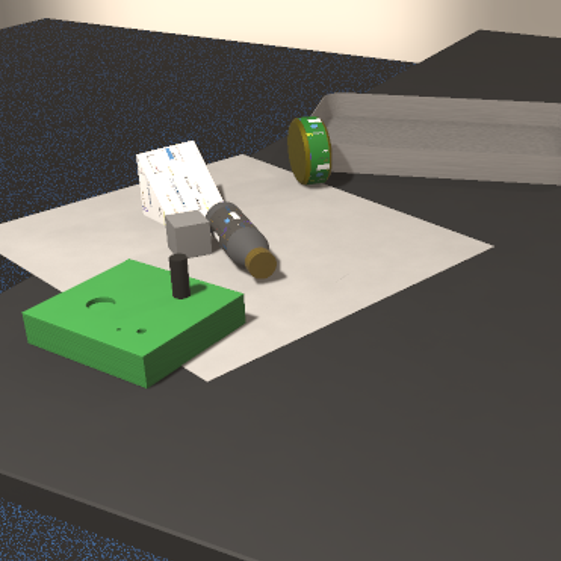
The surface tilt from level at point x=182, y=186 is 50°.
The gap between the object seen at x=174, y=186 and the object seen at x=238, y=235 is 0.054 m.
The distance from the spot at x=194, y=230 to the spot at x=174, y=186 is 0.124 m.
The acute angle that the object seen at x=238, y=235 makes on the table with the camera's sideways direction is 70°.
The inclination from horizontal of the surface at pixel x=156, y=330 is 0°.
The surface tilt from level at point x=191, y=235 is 90°.
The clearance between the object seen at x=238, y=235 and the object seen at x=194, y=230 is 0.005 m.
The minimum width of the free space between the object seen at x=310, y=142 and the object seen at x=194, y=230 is 0.187 m.
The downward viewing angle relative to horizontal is 26°.
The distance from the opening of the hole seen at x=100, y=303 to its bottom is 0.005 m.
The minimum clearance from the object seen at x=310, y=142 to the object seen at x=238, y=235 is 0.146 m.
